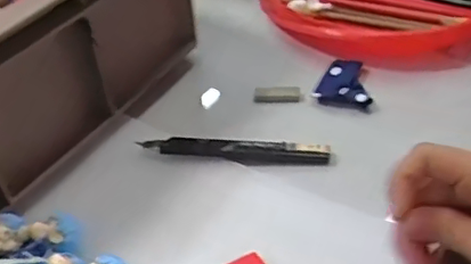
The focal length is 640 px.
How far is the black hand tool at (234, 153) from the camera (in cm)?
45.9
